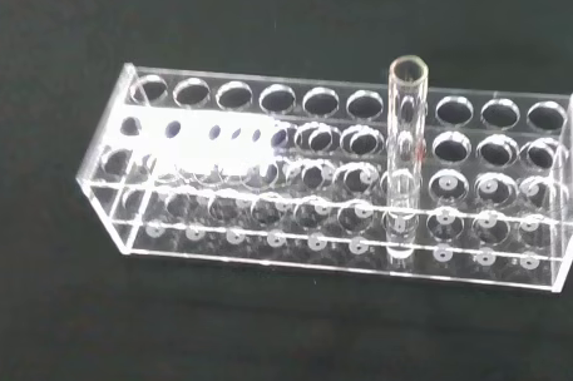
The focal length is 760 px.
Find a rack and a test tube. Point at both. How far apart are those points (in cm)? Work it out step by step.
Rack: pixel (334, 179), depth: about 39.7 cm
Test tube: pixel (405, 153), depth: about 36.2 cm
Difference in the image plane: about 3.7 cm
Depth difference = 39.7 - 36.2 = 3.5 cm
Straight-line distance = sqrt(difference in the image plane^2 + depth difference^2) = sqrt(3.7^2 + 3.5^2) = 5.1 cm
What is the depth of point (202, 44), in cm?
53.8
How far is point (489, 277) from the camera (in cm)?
42.2
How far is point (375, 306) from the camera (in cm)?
41.6
